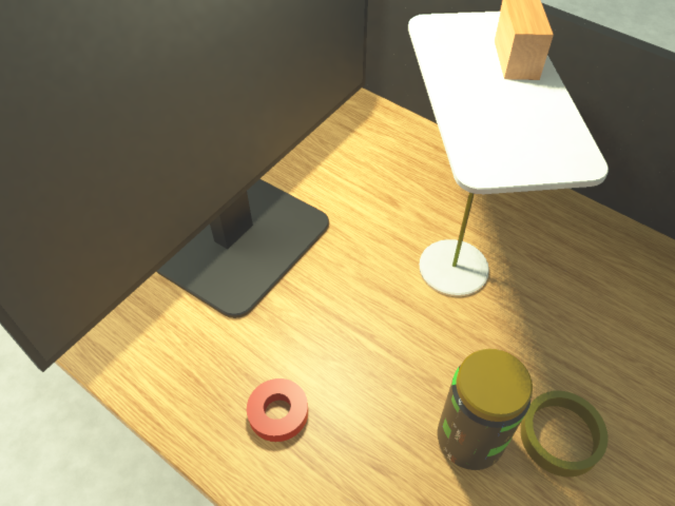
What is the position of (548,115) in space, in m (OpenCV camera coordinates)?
(0.206, -0.134, 0.572)

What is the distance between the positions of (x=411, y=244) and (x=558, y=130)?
34.5 centimetres

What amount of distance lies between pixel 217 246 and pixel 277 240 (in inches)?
3.34

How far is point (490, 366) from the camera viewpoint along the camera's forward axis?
584 millimetres

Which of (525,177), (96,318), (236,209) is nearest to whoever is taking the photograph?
(525,177)

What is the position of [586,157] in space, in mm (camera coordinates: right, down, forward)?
(227, -87, 535)

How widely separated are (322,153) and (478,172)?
1.648ft

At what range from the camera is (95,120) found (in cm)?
54.8

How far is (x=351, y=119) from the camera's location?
1047 millimetres

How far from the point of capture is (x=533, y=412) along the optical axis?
2.239 ft

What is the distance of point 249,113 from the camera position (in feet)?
2.40

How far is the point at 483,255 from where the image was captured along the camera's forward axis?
0.85 meters

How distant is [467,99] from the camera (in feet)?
1.93

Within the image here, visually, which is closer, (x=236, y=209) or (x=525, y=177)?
(x=525, y=177)

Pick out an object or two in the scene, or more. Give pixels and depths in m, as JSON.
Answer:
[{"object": "block", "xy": [522, 39], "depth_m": 0.572}, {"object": "jar", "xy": [483, 408], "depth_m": 0.557}]

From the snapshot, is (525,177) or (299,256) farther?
(299,256)

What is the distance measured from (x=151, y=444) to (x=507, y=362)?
0.41 meters

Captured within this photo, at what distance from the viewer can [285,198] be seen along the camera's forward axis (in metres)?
0.92
